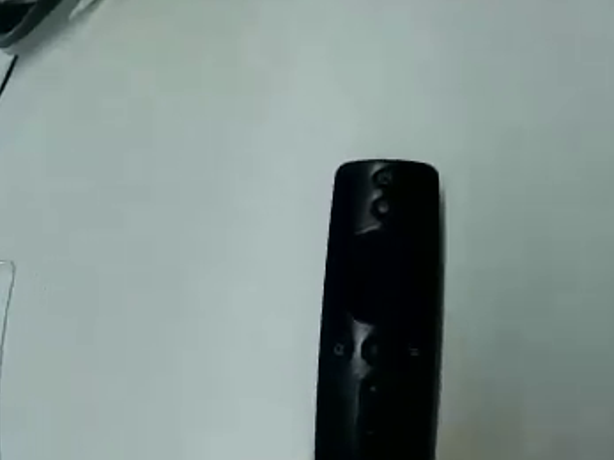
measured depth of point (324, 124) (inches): 6.2
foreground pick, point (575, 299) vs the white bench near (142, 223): point (575, 299)
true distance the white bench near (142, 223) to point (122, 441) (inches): 3.7
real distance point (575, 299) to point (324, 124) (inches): 4.8
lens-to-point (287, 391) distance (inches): 4.7
